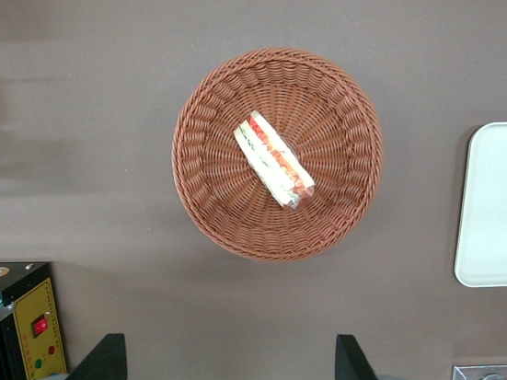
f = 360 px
the move, not forward, that aims the claw at the basket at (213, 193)? Roughly is fine. Write numbers in words.
Left six centimetres and up four centimetres

Say the move that gets the fingers lined up with the sandwich. Roughly is fine. Write numbers in words.
Right three centimetres and up nine centimetres

What is the projected distance from the fingertips to the sandwich along the approach direction? Roughly is fine. Write numbers in words.
Thirty-one centimetres

How far in the gripper's pointing direction does the basket lie beyond the fingertips? Roughly is fine. Write numbers in words.
Forty centimetres

